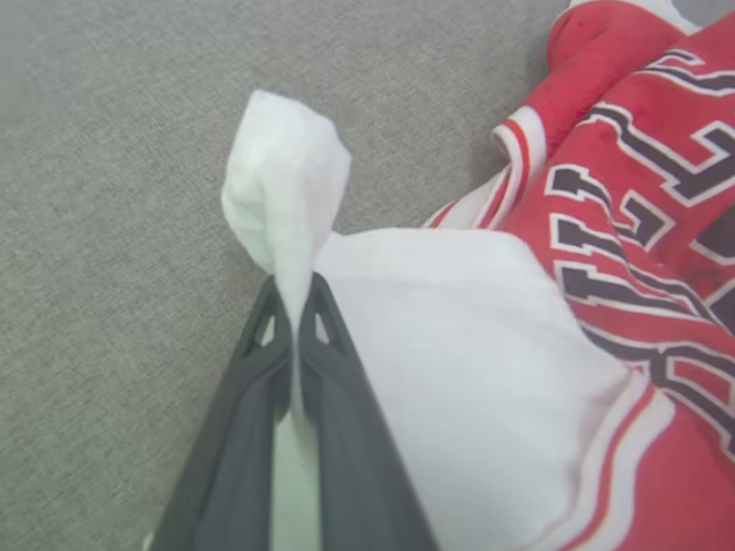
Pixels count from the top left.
Prompt: The surface at x=82, y=352 and the surface at x=94, y=178: which of them is farther from the lens? Use a full sentence.
Response: Of the surface at x=82, y=352 and the surface at x=94, y=178, the more distant from the viewpoint is the surface at x=94, y=178.

Prompt: Between the surface at x=121, y=467 and the surface at x=155, y=218, which is further from where the shot was taken? Use a full sentence.
Response: When the surface at x=155, y=218 and the surface at x=121, y=467 are compared by camera distance, the farther is the surface at x=155, y=218.

Prompt: Roughly how much farther back than the surface at x=632, y=169 is the surface at x=430, y=4 in inches? Use a full sentence.
Response: The camera's distance to the surface at x=430, y=4 is greater than its distance to the surface at x=632, y=169 by 2.9 inches.

Prompt: Please determine how far apart the surface at x=121, y=467 and the surface at x=82, y=352 are. [inches] Use a full sentence.
Response: The 3D distance between the surface at x=121, y=467 and the surface at x=82, y=352 comes to 1.5 inches.

